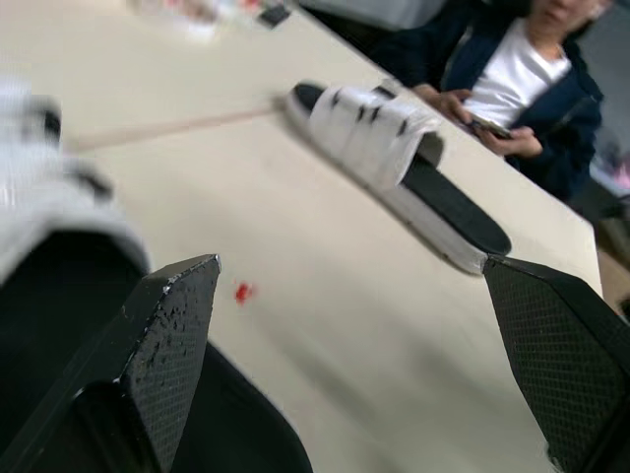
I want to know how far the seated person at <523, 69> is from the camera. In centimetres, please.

104cm

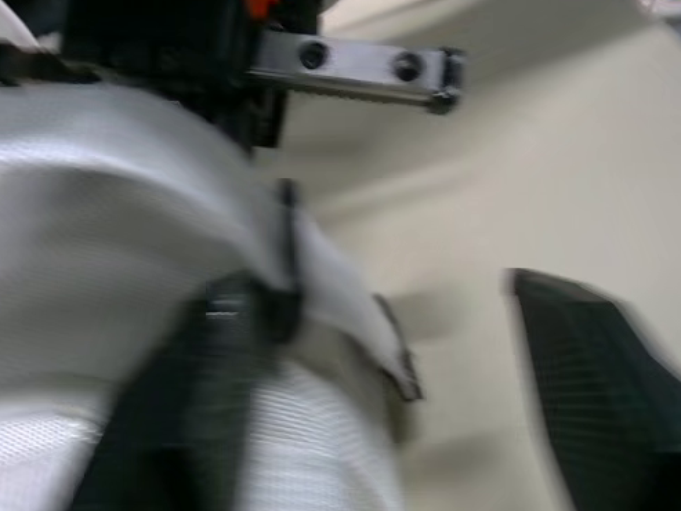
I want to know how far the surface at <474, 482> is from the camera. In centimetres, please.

12cm

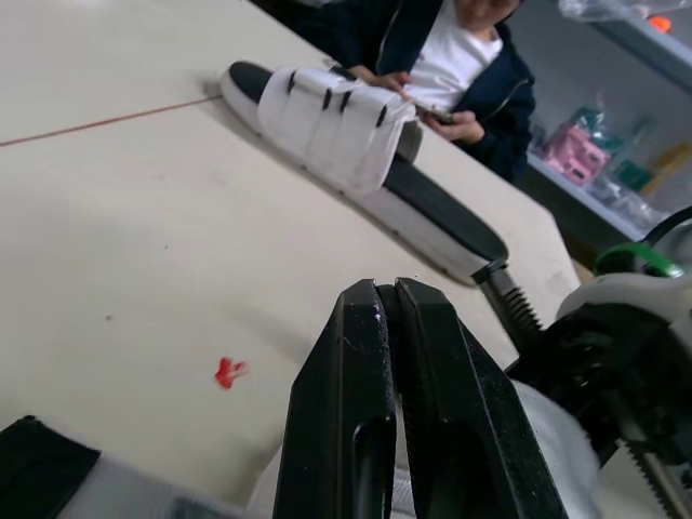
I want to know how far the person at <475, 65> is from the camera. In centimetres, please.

108cm

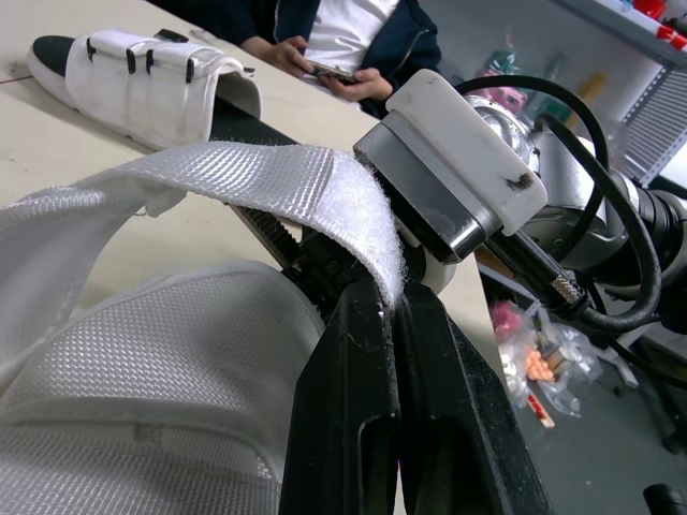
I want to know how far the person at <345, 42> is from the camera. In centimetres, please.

104cm

